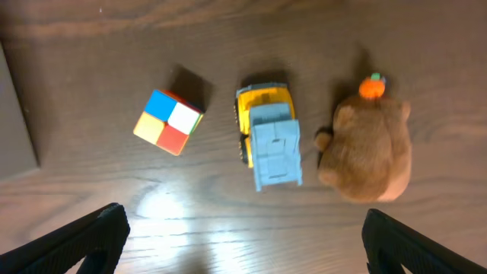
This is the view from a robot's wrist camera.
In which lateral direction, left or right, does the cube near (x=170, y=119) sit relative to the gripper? Left, that's it.
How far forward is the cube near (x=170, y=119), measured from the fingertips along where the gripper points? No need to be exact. Still 15 cm.
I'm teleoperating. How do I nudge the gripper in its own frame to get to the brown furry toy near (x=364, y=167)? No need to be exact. The gripper should go 12 cm right, 6 cm down and 14 cm forward.
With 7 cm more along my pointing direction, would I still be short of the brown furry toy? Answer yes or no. Yes
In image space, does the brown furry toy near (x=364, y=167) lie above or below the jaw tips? The brown furry toy near (x=364, y=167) appears above the jaw tips in the frame.
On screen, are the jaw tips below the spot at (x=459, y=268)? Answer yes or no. No.
